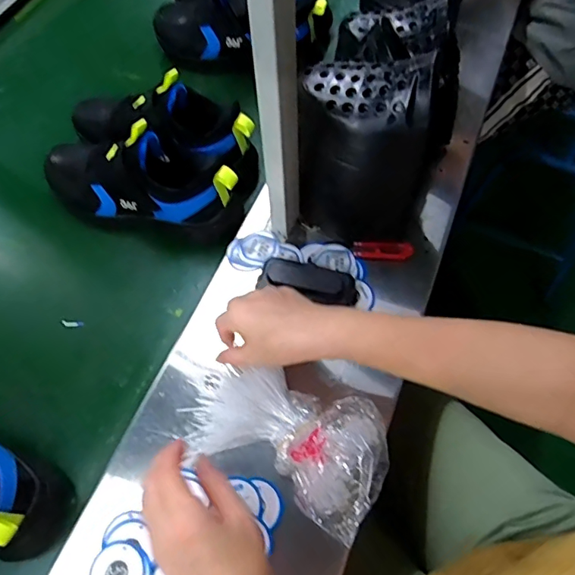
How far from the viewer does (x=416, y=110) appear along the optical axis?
17.40 inches

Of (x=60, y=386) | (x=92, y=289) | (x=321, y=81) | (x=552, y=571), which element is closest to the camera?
(x=552, y=571)

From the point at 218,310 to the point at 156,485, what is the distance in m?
0.228

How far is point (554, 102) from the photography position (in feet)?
2.966

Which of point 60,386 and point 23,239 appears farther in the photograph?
point 23,239

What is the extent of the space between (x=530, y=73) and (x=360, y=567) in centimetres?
84.8

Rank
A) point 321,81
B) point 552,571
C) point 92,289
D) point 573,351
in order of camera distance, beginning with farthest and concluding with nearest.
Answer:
point 92,289, point 321,81, point 573,351, point 552,571

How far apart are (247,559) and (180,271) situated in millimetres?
360

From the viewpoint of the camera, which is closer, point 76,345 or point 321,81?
point 321,81

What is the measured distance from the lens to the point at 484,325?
0.383 metres

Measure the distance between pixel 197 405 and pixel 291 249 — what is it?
20.7cm

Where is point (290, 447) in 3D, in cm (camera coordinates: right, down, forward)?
(0.2, 14.8, 44.7)

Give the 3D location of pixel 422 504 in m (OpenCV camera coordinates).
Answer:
(0.163, 0.263, 0.583)

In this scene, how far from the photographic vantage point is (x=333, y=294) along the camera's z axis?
51.4 cm

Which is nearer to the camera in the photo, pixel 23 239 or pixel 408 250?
pixel 408 250

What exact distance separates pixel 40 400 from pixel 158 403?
135 millimetres

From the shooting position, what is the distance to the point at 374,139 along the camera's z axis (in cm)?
46.8

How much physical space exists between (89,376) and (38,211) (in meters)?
0.254

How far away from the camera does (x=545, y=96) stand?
89.3cm

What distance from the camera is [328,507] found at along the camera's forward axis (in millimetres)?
421

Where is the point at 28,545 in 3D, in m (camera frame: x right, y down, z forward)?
(-0.237, 0.236, 0.441)

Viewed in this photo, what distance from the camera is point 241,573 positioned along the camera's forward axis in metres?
0.308

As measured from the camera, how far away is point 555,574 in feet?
0.976
